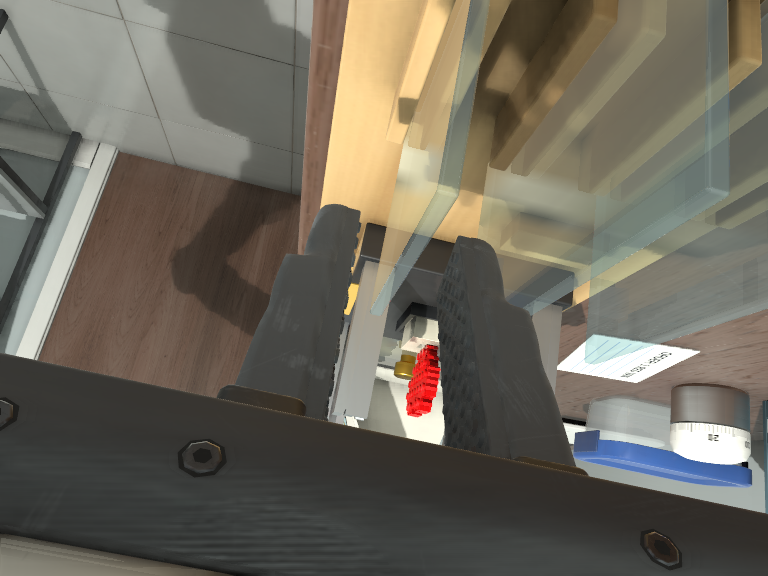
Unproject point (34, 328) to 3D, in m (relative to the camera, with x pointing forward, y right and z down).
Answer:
(1.718, -1.048, 0.121)

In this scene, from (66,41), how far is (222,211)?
0.663 m

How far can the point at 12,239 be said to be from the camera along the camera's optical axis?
179.7cm

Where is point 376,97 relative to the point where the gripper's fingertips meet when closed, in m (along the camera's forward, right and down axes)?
(0.049, -0.007, -0.058)

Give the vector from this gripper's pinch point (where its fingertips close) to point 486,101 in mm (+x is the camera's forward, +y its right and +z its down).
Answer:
(40, 30, -54)

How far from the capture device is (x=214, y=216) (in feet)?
6.330

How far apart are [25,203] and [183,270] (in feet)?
1.570

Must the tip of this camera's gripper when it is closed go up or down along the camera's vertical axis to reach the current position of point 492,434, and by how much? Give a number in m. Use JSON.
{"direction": "down", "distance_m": 0.032}

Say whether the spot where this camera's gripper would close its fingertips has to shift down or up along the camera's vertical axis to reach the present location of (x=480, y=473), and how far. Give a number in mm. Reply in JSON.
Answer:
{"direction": "down", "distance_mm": 30}

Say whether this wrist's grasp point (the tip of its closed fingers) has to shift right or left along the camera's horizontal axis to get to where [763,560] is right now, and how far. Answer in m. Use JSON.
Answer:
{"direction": "right", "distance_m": 0.039}

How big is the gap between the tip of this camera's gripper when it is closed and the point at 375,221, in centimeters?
14.7

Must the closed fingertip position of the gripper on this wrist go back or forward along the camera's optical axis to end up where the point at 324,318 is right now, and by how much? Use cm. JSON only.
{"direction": "back", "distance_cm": 4.8}

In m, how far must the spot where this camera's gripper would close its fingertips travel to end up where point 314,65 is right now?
0.092

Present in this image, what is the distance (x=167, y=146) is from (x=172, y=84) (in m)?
0.366

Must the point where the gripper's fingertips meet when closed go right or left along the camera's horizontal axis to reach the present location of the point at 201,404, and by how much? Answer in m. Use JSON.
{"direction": "left", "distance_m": 0.025}

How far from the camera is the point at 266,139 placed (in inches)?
67.34

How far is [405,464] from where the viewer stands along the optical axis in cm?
6.4

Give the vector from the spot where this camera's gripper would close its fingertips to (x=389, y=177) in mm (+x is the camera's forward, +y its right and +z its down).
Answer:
(99, -2, -40)

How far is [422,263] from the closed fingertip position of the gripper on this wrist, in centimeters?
14.4

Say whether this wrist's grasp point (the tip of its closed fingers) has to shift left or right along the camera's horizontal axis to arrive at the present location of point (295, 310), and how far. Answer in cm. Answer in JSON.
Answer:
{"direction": "left", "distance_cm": 2.0}
